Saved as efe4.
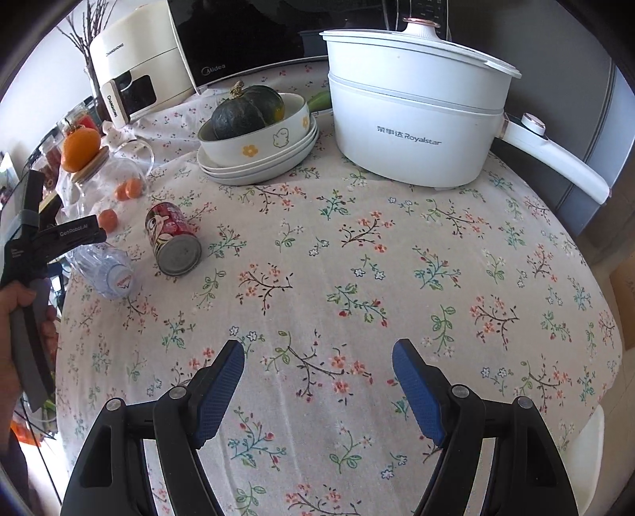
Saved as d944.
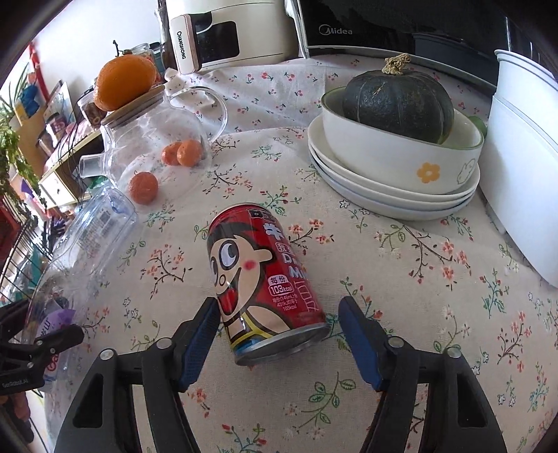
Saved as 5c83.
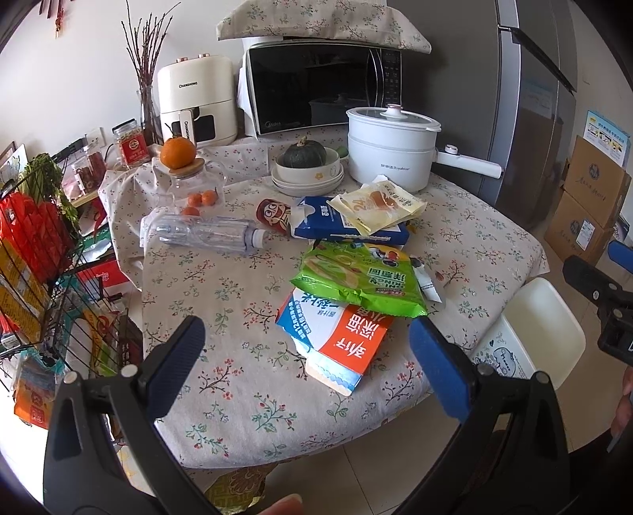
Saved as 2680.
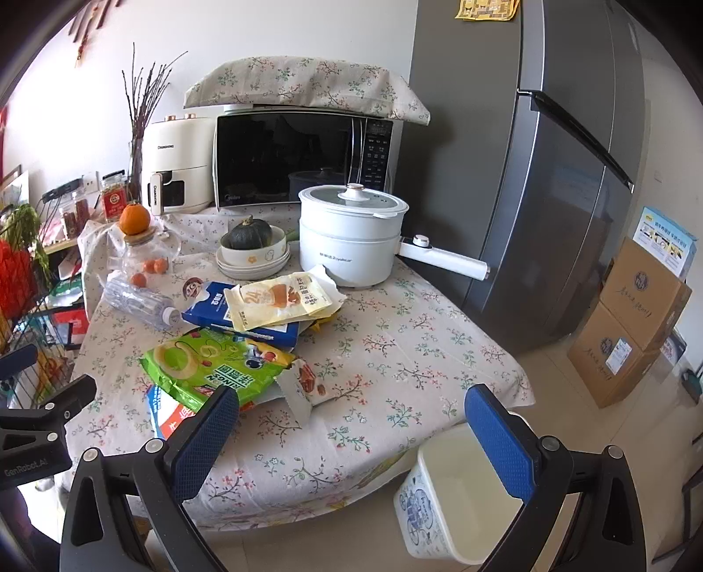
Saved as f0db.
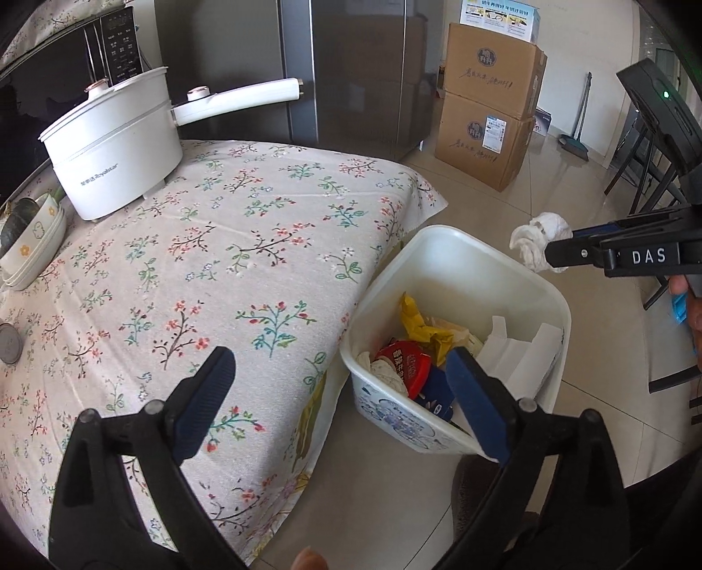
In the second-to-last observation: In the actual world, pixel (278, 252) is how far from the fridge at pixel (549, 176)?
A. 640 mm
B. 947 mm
A. 640 mm
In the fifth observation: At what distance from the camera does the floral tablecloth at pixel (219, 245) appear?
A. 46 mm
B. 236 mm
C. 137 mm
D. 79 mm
B. 236 mm
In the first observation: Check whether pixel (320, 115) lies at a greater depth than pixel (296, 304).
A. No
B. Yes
B. Yes
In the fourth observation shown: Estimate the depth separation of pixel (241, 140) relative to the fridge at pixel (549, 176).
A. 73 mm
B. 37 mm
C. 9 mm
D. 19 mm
A. 73 mm
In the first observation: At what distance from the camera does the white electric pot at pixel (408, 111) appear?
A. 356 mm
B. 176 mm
B. 176 mm
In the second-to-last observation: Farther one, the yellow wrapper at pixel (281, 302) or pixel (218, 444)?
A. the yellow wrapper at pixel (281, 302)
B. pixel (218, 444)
A. the yellow wrapper at pixel (281, 302)
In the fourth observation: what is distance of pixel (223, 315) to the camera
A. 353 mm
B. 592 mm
A. 353 mm
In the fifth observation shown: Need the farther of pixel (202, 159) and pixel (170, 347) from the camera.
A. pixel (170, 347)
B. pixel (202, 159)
B. pixel (202, 159)
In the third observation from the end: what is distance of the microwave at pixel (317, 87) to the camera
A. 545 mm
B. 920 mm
A. 545 mm
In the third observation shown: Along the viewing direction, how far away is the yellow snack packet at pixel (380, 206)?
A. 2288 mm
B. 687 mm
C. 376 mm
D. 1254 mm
C. 376 mm
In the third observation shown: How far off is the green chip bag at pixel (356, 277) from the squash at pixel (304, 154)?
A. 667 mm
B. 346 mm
B. 346 mm
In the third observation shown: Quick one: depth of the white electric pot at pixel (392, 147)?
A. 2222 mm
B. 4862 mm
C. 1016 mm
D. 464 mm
D. 464 mm
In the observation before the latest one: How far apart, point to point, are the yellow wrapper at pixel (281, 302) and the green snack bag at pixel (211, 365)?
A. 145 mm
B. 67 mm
A. 145 mm
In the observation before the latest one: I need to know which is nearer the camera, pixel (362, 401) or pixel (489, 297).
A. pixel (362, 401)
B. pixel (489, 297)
A. pixel (362, 401)
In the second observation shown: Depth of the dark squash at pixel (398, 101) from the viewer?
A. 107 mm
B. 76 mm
A. 107 mm
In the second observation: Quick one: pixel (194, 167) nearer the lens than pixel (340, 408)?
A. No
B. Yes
A. No
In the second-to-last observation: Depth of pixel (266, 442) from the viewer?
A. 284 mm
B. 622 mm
A. 284 mm
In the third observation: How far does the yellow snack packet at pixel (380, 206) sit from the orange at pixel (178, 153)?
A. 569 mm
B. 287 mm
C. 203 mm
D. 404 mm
D. 404 mm
